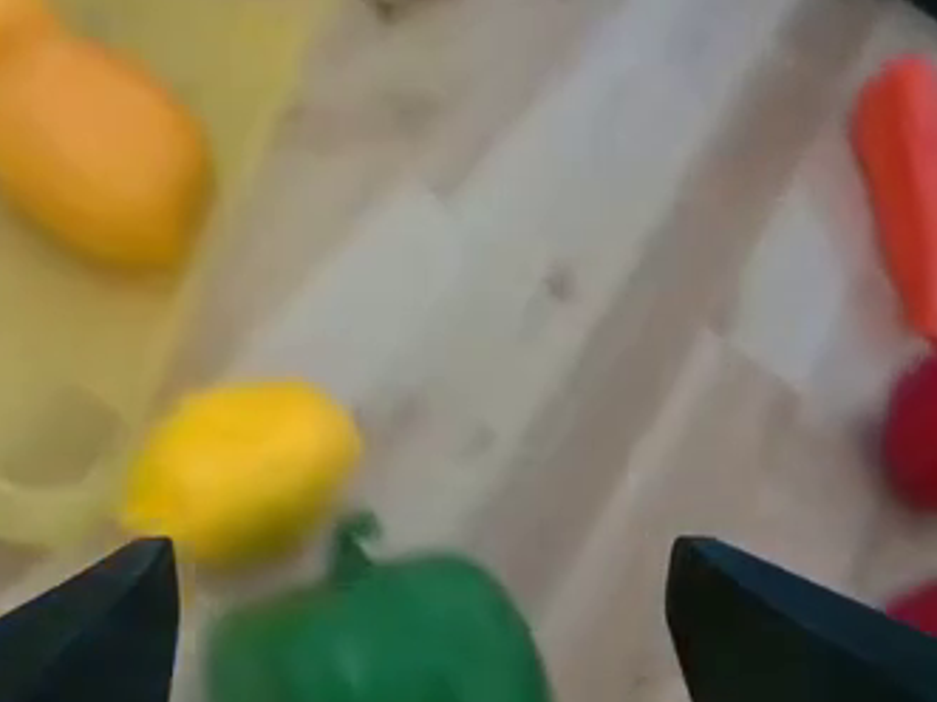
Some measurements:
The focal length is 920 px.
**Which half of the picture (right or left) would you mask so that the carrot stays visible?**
left

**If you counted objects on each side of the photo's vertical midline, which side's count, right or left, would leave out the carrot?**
left

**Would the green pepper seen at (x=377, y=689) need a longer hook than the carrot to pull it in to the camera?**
no

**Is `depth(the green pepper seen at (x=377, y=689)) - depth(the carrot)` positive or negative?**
negative

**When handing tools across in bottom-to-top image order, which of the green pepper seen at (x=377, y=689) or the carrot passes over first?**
the green pepper

